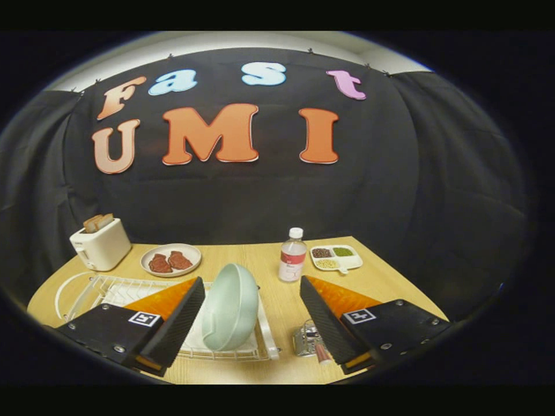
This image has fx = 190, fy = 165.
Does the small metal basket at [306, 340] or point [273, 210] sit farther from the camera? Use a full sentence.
Ranking the small metal basket at [306, 340] and point [273, 210] by depth, the farther comes out as point [273, 210].

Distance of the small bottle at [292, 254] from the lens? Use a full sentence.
Looking through the camera, the small bottle at [292, 254] is about 42.4 cm away.

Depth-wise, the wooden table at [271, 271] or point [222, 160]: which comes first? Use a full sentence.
Out of the wooden table at [271, 271] and point [222, 160], closest to the camera is the wooden table at [271, 271].

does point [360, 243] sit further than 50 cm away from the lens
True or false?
True.

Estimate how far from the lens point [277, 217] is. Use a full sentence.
The estimated depth of point [277, 217] from the camera is 71.8 cm.

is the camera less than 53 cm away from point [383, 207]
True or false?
False.

